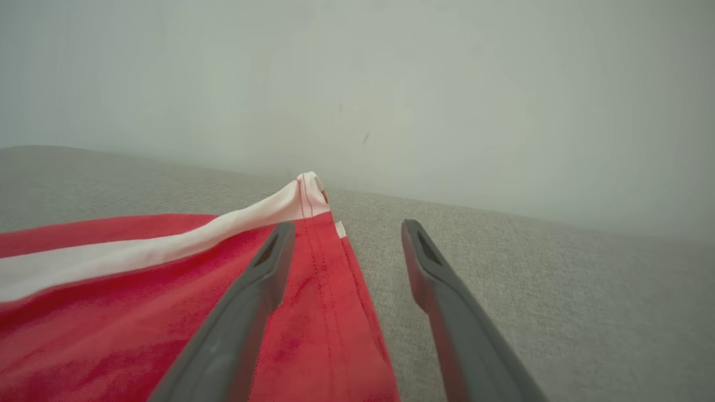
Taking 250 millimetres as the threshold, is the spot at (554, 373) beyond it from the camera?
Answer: No
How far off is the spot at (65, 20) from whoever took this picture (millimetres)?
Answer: 387 millimetres
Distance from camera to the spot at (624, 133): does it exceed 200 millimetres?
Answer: Yes
